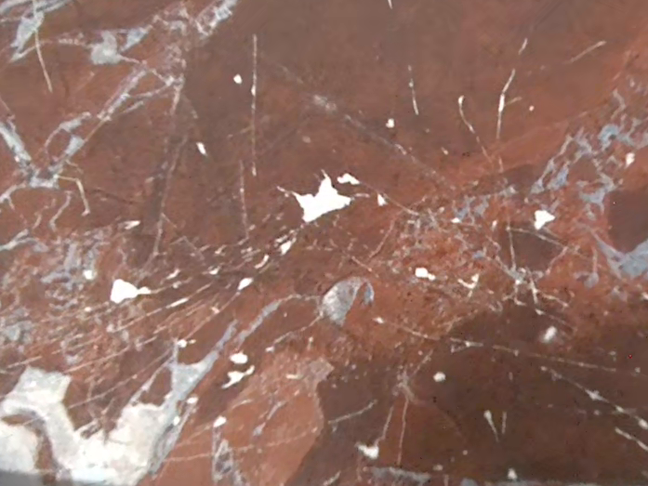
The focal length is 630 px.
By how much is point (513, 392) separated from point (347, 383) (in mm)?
37

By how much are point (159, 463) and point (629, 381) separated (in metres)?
0.105

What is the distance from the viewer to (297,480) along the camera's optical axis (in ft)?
0.458

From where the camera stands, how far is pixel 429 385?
136 mm

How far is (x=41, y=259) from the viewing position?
0.555 feet

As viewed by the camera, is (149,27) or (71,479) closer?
(71,479)

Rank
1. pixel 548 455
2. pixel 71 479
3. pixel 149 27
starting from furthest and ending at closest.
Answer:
pixel 149 27, pixel 71 479, pixel 548 455

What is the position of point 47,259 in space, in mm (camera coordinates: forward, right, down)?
(169, -63, 4)

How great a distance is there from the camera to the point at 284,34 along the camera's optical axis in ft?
0.549

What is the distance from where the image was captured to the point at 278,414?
0.473ft

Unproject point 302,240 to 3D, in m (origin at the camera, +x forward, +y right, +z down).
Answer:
(0.153, -0.003, 0.000)

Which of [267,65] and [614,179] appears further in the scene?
[267,65]

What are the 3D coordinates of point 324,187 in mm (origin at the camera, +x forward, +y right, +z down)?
(154, 2, -12)

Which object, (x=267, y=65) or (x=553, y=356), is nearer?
(x=553, y=356)

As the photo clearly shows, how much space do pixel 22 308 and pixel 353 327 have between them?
8.0cm

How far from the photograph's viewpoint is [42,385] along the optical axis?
0.161 m

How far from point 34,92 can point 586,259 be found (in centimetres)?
14.4

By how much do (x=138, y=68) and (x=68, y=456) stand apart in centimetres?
8.9

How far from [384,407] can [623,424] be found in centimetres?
5.2

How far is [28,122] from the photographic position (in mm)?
180

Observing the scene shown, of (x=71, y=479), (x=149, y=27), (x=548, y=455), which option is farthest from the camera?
(x=149, y=27)

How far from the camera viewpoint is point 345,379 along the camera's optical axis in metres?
0.142

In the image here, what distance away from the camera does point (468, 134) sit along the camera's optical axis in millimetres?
148
